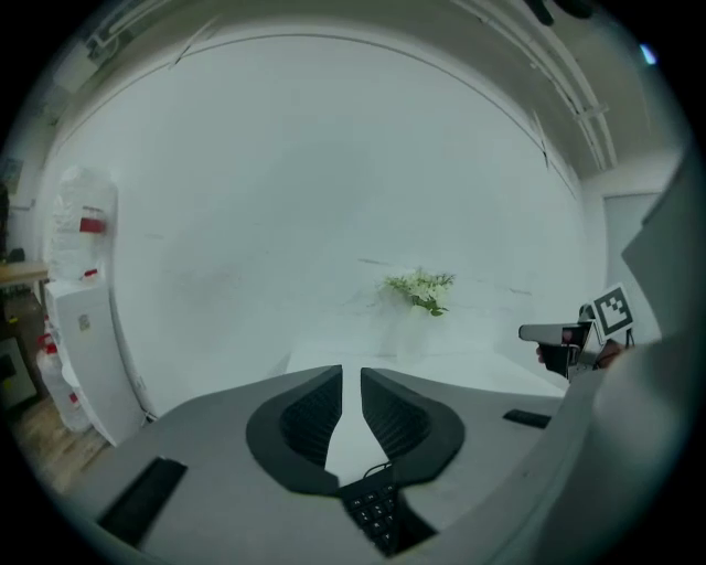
| true distance the spot at <406, 181> to the spot at <228, 174> (inches) | 22.5 |
| camera depth of the spot at <327, 255> (inches) | 18.7 |
| depth at the spot at <305, 174> (inches) | 17.1 |
| the spot at <327, 255> to the spot at <374, 181> dist (inches) | 10.9 |
